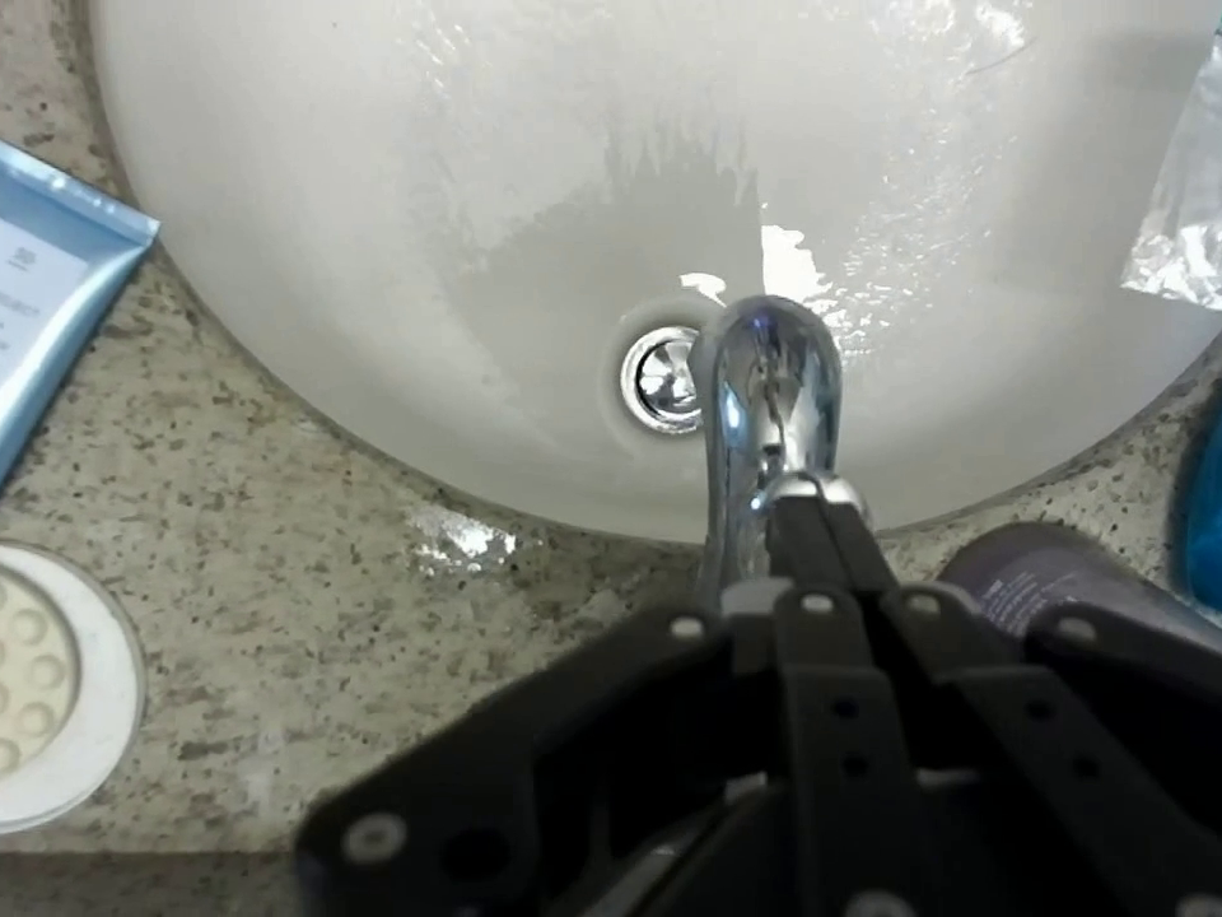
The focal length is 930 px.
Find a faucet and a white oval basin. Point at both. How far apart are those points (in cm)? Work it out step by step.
Faucet: at (763, 352), depth ≈ 22.9 cm
White oval basin: at (467, 186), depth ≈ 30.2 cm
Gap in the image plane ≈ 10.6 cm
Depth gap = 30.2 − 22.9 = 7.3 cm
Distance = √(gap in the image plane² + depth gap²) = √(10.6² + 7.3²) = 12.9 cm
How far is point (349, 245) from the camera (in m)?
0.300
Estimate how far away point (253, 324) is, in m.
0.296
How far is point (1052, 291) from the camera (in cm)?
32.0
